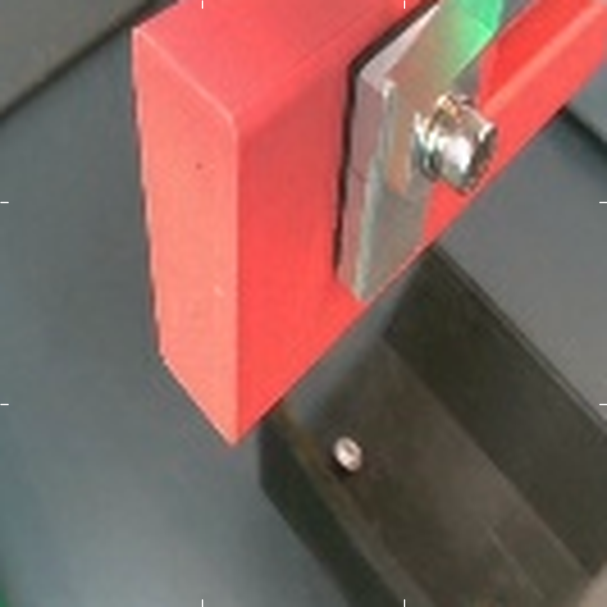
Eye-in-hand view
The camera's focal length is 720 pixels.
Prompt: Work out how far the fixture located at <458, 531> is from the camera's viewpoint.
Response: around 297 millimetres

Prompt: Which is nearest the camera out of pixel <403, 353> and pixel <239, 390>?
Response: pixel <239, 390>

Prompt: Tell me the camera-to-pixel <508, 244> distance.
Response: around 365 millimetres

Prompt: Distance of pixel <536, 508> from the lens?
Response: around 302 millimetres

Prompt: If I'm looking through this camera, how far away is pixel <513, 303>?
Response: around 351 millimetres

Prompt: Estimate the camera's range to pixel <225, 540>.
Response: around 299 millimetres

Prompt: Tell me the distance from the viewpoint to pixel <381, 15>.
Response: around 119 millimetres

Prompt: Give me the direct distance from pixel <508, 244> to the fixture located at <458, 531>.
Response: around 121 millimetres

